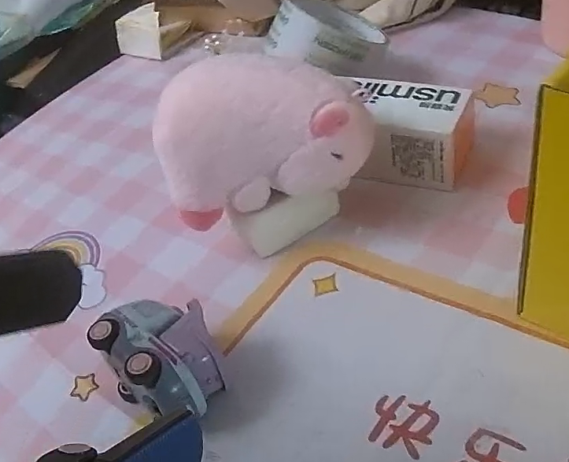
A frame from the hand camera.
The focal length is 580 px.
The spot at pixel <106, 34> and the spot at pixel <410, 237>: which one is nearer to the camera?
The spot at pixel <410, 237>, it seems.

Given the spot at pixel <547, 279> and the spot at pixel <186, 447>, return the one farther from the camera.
The spot at pixel <547, 279>, I'd say.

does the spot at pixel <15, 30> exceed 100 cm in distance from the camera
no

